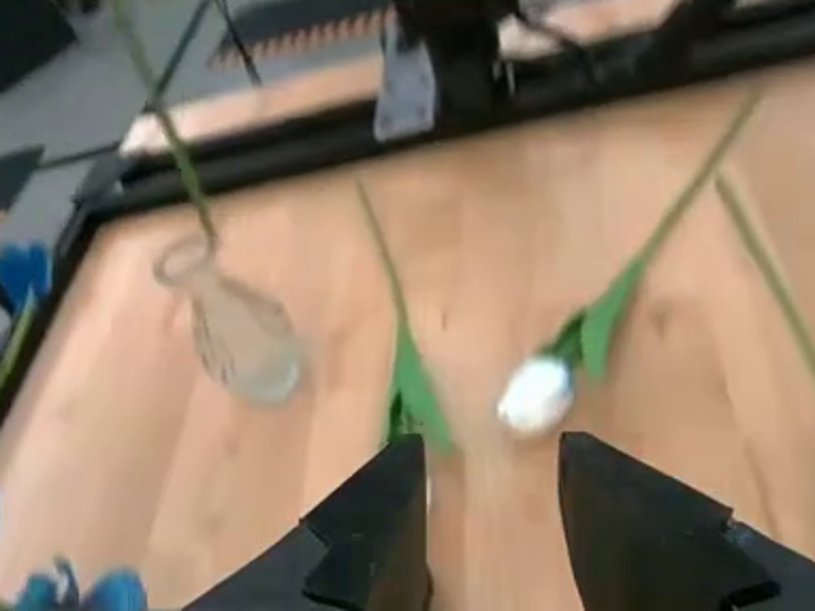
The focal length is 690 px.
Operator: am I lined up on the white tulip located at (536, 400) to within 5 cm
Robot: nope
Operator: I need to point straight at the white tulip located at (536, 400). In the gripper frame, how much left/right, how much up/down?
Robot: 4.6 cm right, 8.9 cm down
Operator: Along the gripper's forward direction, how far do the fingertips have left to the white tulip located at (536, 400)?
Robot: 23.2 cm
